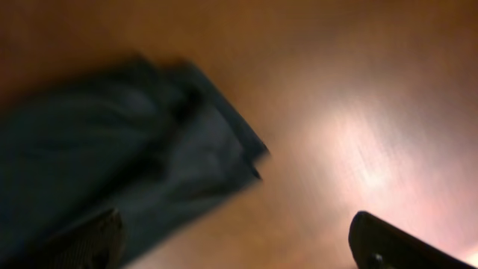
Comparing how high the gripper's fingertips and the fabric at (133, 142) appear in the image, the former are lower.
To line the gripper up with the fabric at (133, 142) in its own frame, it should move 11.4 centimetres left and 4.7 centimetres down.
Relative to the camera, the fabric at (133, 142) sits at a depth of 26.4 centimetres.
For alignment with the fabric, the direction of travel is left.
